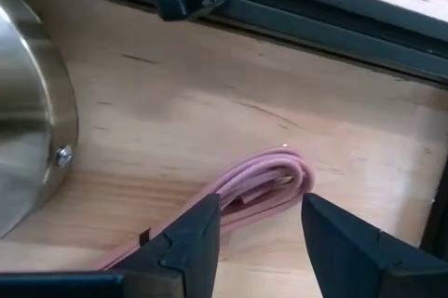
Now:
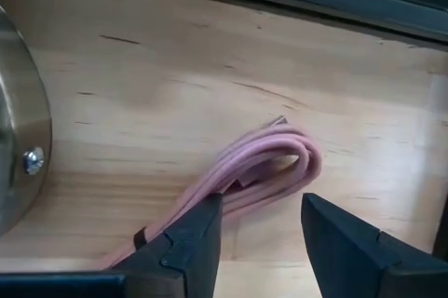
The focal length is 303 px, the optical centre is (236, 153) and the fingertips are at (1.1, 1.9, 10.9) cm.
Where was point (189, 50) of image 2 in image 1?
[198, 72]
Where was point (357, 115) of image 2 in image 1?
[345, 138]
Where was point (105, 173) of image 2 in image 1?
[116, 174]
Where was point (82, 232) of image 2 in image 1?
[92, 225]
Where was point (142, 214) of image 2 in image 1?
[148, 214]
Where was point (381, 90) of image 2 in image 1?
[369, 117]
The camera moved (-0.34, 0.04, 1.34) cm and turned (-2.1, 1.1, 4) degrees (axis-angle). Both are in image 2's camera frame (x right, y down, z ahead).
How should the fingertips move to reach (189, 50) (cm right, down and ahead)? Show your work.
Match in image 1: (198, 72)
Lens distortion: small
With the camera's turn undone = (198, 72) rotated by (2.1, -1.1, -4) degrees = (186, 63)
Parallax in y = 63 - 50 = 13 px
Pixels from centre = 63 - 153 = -90 px
Depth = (focal length * move down - pixels from centre * move ahead) / parallax = (303 * 0.04 - (-90) * 1.34) / 13 = (12.12 - (-120.6)) / 13 = 132.72 / 13 = 10.2 cm
Right of the camera = (x - centre x) * depth / focal length = (189 - 236) * 10.2 / 303 = -1.6 cm
Down from the camera = (y - centre y) * depth / focal length = (50 - 153) * 10.2 / 303 = -3.5 cm
Offset = (right, down, depth) - fingertips = (-1.6, -3.5, 10.2) - (1.1, 1.9, 10.9) = (-2.7, -5.4, -0.7) cm
Is that point where the fingertips would close? no
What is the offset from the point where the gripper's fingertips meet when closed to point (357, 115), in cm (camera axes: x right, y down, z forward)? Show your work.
Match in image 1: (345, 138)
Lens distortion: small
With the camera's turn undone = (345, 138) rotated by (2.1, -1.1, -4) degrees = (337, 120)
Parallax in x = 337 - 357 = -20 px
Pixels from centre = 337 - 236 = 101 px
Depth = (focal length * move right - pixels from centre * move ahead) / parallax = (303 * (-0.34) - 101 * 1.34) / (-20) = (-103.02 - 135.34) / (-20) = -238.36 / (-20) = 11.9 cm
Right of the camera = (x - centre x) * depth / focal length = (357 - 236) * 11.9 / 303 = 4.8 cm
Down from the camera = (y - centre y) * depth / focal length = (115 - 153) * 11.9 / 303 = -1.5 cm
Offset = (right, down, depth) - fingertips = (4.8, -1.5, 11.9) - (1.1, 1.9, 10.9) = (3.7, -3.4, 1.0) cm
Is that point where the fingertips would close? no
